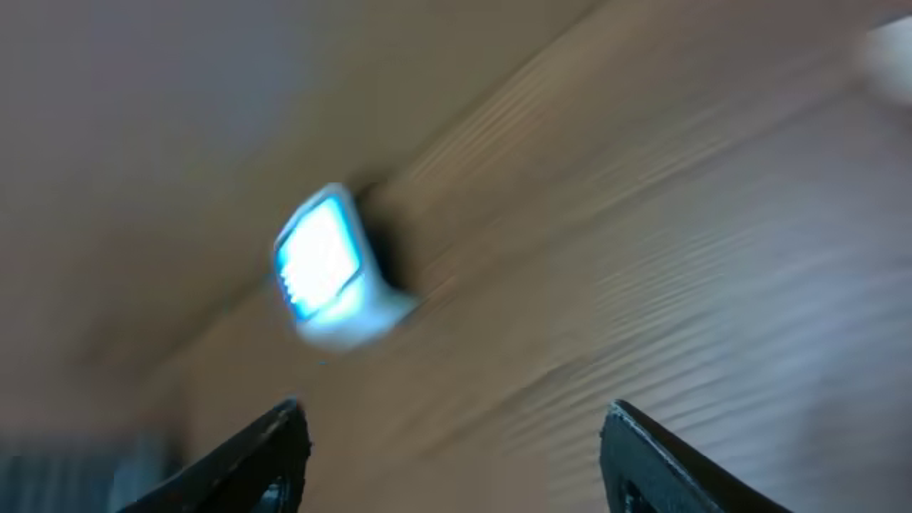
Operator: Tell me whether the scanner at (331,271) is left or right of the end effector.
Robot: Left.
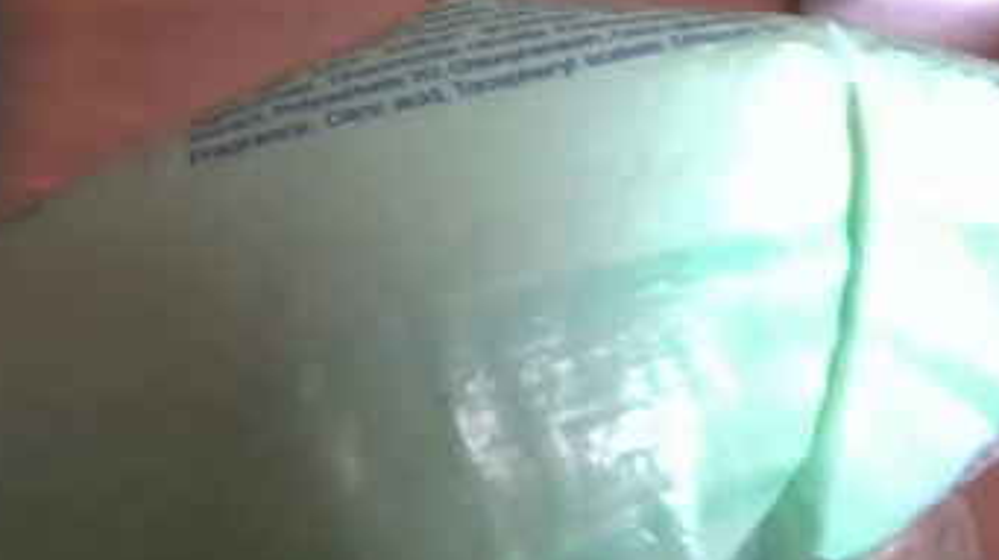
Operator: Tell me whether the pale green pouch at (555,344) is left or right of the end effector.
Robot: Right.
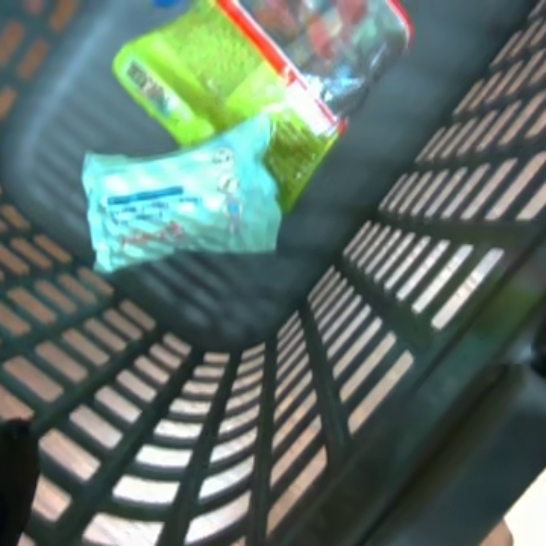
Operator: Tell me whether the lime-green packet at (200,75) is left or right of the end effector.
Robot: Left.
